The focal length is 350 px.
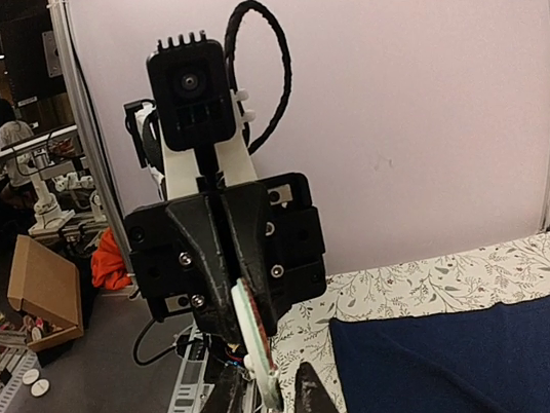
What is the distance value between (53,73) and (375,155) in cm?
74.7

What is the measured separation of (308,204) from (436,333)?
1.461 ft

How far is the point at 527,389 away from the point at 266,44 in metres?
0.691

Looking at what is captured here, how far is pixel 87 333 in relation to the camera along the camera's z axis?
24.64 inches

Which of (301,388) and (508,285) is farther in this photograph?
(508,285)

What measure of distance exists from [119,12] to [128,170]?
32.2 cm

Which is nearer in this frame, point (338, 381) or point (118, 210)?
point (338, 381)

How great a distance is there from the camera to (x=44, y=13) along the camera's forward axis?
23.93 inches

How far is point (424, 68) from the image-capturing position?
0.589 m

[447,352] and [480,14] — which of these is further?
[480,14]

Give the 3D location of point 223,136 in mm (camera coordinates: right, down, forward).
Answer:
(-25, -33, 163)

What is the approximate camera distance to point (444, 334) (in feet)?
1.627

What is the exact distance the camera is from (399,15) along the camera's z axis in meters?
0.547

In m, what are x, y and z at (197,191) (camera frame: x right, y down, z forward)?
(-0.042, -0.008, 0.188)

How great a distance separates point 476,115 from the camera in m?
0.622

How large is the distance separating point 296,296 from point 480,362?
1.400 ft

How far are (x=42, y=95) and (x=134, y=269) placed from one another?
0.745 metres

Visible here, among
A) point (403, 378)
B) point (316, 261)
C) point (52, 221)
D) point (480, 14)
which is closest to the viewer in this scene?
point (316, 261)

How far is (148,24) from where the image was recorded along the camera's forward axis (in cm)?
56.0

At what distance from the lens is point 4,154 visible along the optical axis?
66.5 centimetres

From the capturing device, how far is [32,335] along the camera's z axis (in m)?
0.580

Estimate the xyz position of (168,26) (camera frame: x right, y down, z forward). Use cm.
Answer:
(-19.3, -33.0, 56.3)

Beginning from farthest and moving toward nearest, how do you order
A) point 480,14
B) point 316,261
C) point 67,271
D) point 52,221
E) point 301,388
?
point 52,221 → point 67,271 → point 480,14 → point 316,261 → point 301,388
